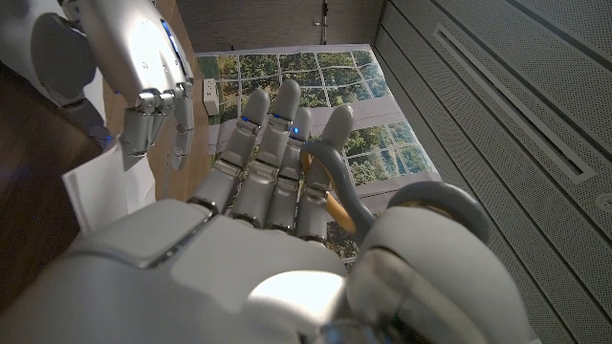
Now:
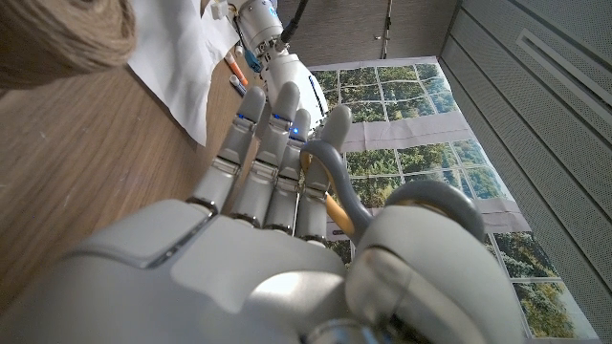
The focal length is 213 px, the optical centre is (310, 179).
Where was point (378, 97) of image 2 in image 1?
[319, 83]
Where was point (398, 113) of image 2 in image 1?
[338, 98]
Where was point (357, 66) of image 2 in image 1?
[297, 51]
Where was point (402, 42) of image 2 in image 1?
[338, 29]
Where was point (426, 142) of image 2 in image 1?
[365, 126]
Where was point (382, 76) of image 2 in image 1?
[322, 62]
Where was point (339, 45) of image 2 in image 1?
[279, 29]
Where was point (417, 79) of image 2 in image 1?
[354, 65]
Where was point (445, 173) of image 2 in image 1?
[382, 153]
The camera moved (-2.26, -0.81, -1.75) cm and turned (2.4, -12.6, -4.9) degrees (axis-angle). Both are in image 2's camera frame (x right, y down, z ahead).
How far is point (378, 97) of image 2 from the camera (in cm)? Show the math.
Match in image 1: (319, 83)
Lens distortion: small, but non-square pixels can throw off triangulation
Depth ≈ 100.7 cm
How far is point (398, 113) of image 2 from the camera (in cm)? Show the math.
Match in image 1: (338, 98)
Lens distortion: small, but non-square pixels can throw off triangulation
Depth ≈ 94.1 cm
